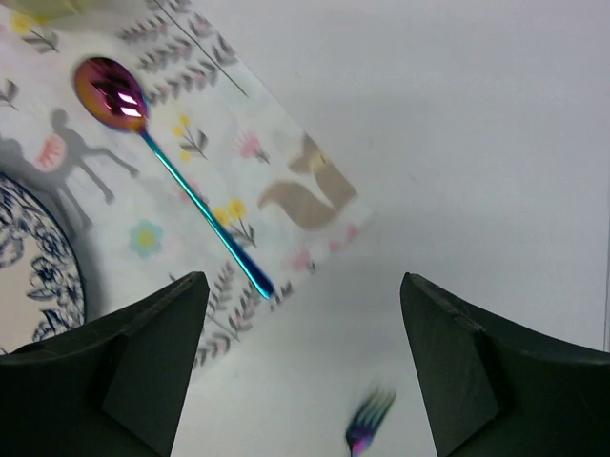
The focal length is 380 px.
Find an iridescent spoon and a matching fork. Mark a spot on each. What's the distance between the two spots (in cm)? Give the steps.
Iridescent spoon: at (192, 190), depth ≈ 27.5 cm
Matching fork: at (371, 421), depth ≈ 29.8 cm
Offset in the image plane ≈ 22.7 cm
Depth offset = 29.8 − 27.5 = 2.3 cm
Total distance = √(offset in the image plane² + depth offset²) = √(22.7² + 2.3²) = 22.8 cm
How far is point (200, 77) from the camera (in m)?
0.275
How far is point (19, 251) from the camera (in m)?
0.260
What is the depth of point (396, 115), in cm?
29.3
